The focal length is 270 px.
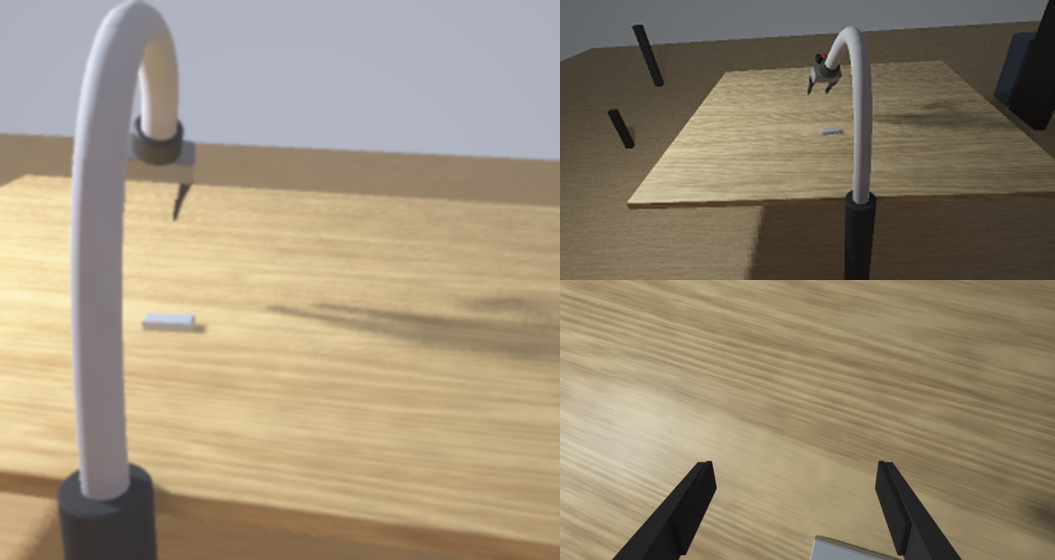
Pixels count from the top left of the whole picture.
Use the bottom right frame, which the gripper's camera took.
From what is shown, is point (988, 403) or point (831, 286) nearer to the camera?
point (988, 403)

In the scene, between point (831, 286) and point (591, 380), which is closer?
point (831, 286)

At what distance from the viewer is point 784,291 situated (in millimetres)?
304

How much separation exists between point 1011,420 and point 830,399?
0.17 meters

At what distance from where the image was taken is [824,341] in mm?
286

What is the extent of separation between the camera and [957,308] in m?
0.27

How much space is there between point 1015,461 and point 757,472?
23.8cm

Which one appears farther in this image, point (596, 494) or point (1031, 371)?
point (596, 494)

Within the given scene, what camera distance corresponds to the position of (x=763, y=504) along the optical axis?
0.27 meters

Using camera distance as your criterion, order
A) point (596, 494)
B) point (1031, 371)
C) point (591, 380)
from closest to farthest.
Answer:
point (1031, 371)
point (596, 494)
point (591, 380)

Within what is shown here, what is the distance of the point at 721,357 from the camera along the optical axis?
30.2cm

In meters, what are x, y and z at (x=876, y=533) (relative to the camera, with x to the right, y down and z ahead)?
(0.064, 0.104, 0.246)

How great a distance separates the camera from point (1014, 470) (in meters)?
0.24

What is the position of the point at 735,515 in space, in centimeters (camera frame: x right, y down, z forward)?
(-7.2, 9.5, 26.9)

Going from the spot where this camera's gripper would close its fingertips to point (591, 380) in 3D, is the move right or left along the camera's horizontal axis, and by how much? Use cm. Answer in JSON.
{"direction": "left", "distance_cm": 25.3}

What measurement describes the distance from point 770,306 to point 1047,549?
13.65 inches

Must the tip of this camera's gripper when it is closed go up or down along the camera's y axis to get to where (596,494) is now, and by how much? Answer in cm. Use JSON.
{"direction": "down", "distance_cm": 5.7}

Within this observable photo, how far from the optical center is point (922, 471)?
250mm

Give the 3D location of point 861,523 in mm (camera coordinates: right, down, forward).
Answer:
(50, 96, 250)

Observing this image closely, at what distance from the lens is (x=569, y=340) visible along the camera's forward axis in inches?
13.32

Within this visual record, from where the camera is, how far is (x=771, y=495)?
0.875 ft

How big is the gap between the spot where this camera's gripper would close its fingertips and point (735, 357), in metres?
0.22

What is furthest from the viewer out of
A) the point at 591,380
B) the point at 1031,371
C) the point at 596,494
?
the point at 591,380

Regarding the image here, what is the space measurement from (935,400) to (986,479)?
8.3cm

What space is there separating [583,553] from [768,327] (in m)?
0.31

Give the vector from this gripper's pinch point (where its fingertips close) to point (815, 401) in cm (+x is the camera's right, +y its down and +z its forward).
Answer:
(1.3, -4.3, 15.7)

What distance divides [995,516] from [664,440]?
13.00 inches
